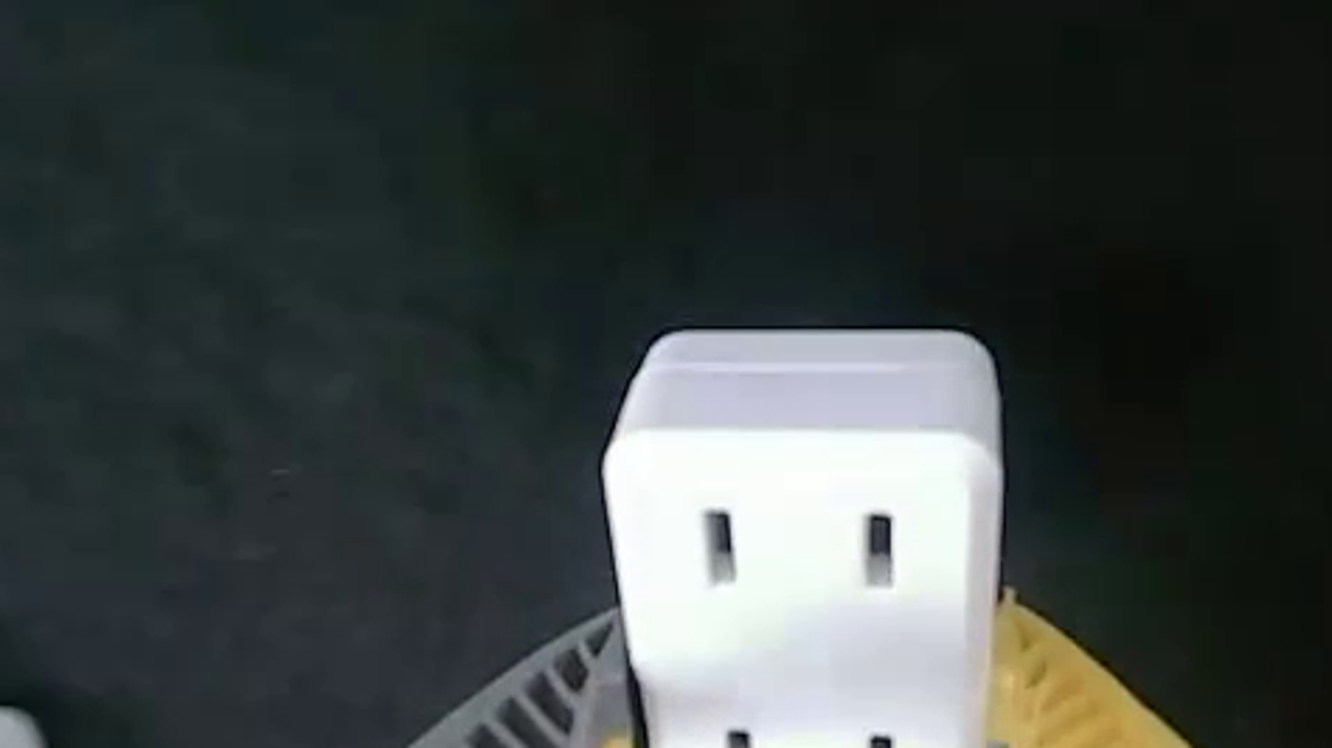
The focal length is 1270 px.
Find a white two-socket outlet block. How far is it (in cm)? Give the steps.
Position in the image: (805, 552)
Opposite edges: (622, 615), (993, 615)
Apparent size = 993 - 622 = 371 px
Real size ≈ 3.2 cm
Distance = focal length × real size / apparent size = 1270 × 3.2 / 371 = 11.0 cm
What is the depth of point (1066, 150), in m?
0.13
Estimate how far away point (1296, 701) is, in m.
0.14
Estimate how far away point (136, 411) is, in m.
0.15
